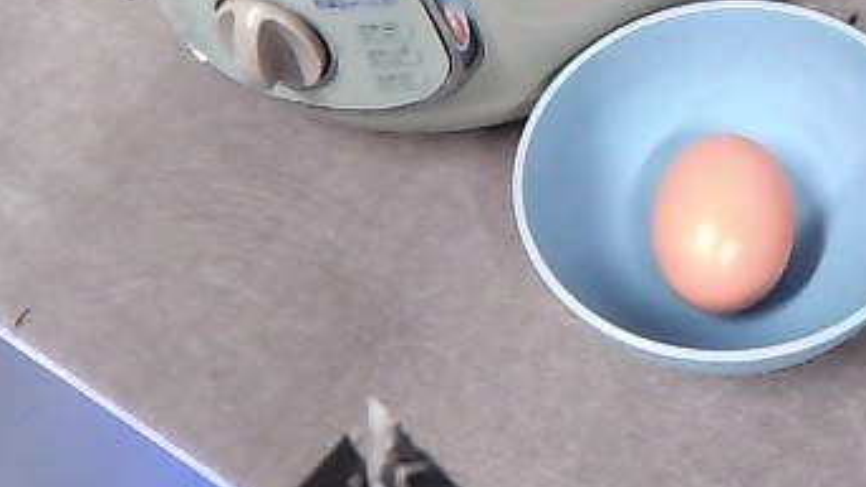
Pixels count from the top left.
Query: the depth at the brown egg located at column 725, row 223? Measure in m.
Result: 0.340 m, roughly.
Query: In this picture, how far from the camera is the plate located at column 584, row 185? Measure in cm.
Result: It's 37.0 cm away.
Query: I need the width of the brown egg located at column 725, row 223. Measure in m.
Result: I'd put it at 0.042 m.
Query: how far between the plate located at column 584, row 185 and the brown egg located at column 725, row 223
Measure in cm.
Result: Roughly 4.9 cm in a straight line.
